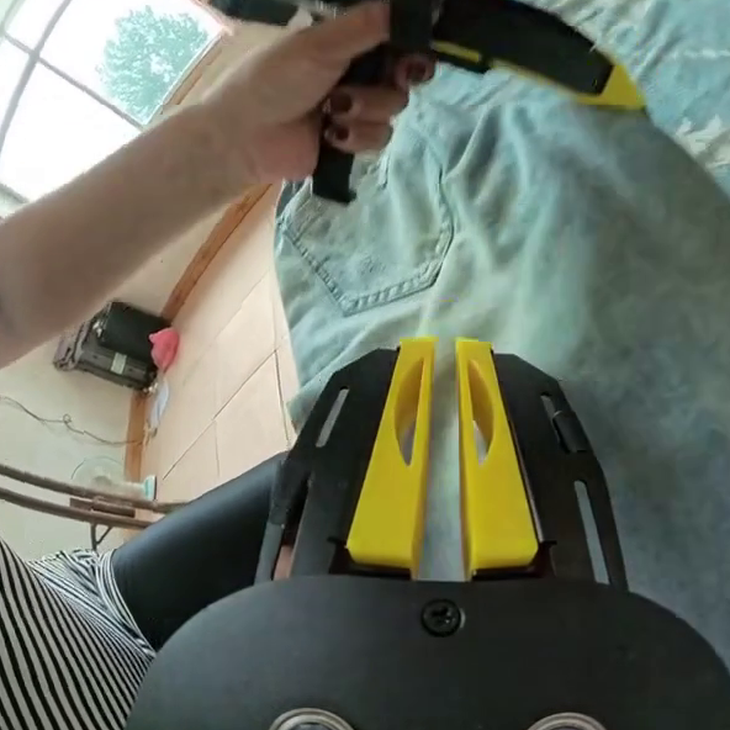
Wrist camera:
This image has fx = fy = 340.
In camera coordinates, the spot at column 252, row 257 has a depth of 259 cm.
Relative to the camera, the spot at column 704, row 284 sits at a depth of 13 cm.
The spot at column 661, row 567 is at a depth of 10 cm.
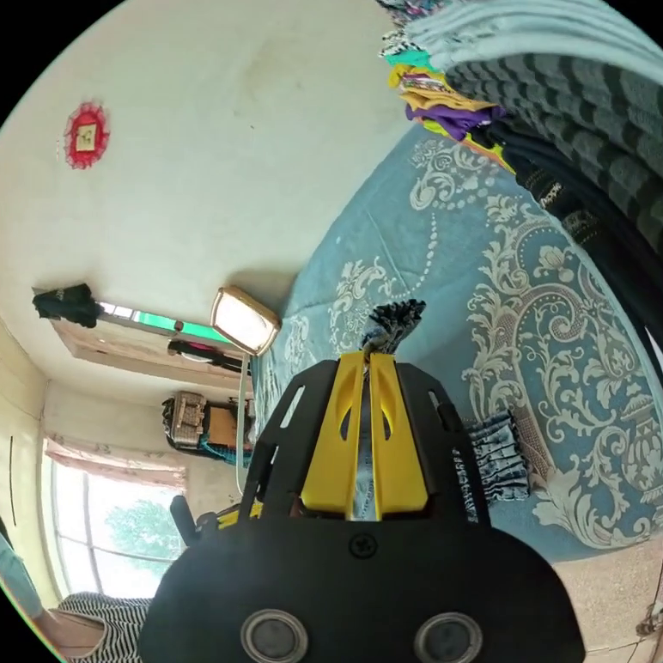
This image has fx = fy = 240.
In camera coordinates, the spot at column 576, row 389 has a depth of 18 cm.
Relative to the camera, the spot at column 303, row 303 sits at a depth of 114 cm.
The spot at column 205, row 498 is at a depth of 281 cm.
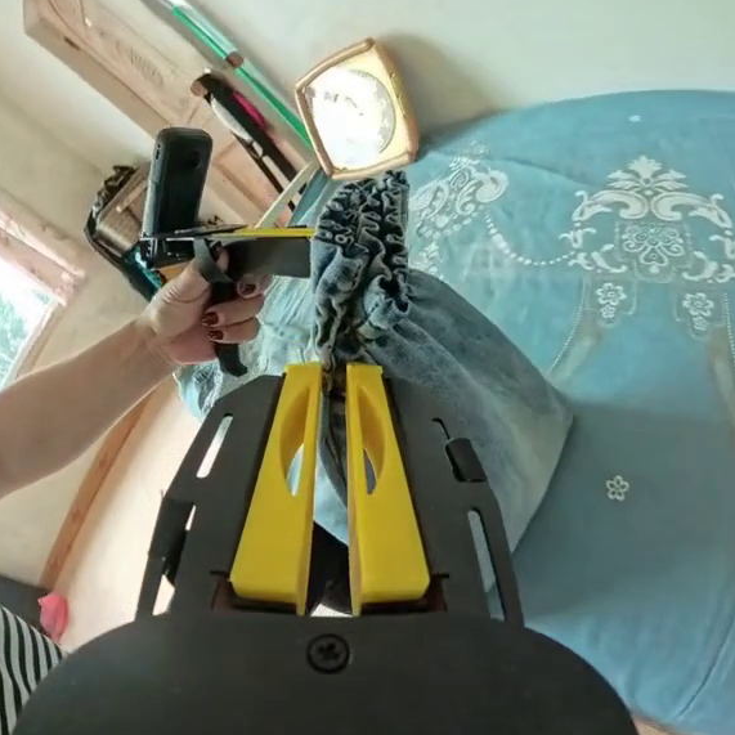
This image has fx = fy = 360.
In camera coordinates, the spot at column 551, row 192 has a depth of 64 cm.
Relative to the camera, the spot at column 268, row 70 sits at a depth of 114 cm.
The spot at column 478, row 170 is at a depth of 83 cm.
